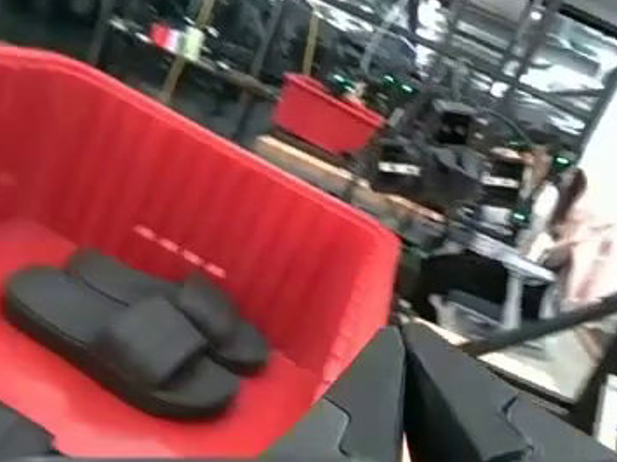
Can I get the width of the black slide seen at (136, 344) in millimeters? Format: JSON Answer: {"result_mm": 86}
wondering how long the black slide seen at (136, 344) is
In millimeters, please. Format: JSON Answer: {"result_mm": 238}
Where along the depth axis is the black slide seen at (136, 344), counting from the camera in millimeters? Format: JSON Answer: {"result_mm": 498}
